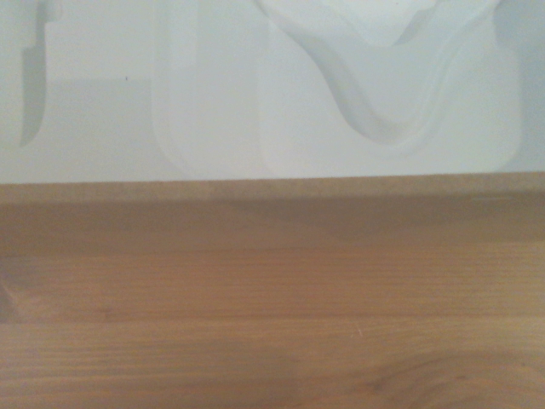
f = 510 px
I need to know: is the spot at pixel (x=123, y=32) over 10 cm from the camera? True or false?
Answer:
True
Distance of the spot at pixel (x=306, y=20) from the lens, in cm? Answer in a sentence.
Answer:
The range from the camera to the spot at pixel (x=306, y=20) is 27.9 cm.
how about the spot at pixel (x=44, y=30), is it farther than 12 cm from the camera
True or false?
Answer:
True
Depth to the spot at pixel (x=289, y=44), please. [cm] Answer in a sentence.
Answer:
Seen from the camera, the spot at pixel (x=289, y=44) lies at a depth of 27.6 cm.
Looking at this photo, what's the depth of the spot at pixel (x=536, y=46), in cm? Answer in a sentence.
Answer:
Seen from the camera, the spot at pixel (x=536, y=46) lies at a depth of 27.6 cm.
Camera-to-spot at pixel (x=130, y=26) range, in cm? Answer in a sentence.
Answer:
From where the picture was taken, the spot at pixel (x=130, y=26) is about 27.8 cm away.
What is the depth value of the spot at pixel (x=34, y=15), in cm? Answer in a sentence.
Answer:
The spot at pixel (x=34, y=15) is at a depth of 28.5 cm.
